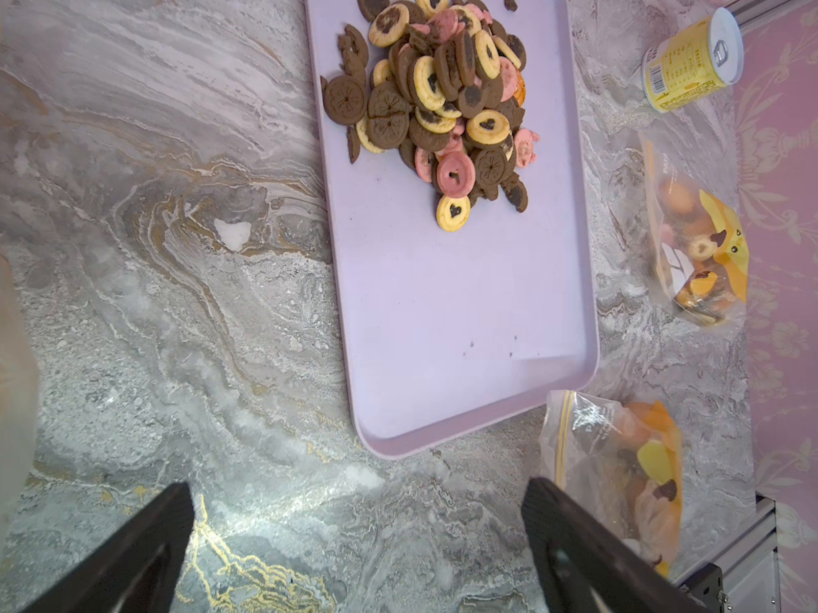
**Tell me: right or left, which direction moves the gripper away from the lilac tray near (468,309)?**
left

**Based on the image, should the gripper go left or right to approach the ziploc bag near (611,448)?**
right

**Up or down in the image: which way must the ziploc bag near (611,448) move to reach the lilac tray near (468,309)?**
up

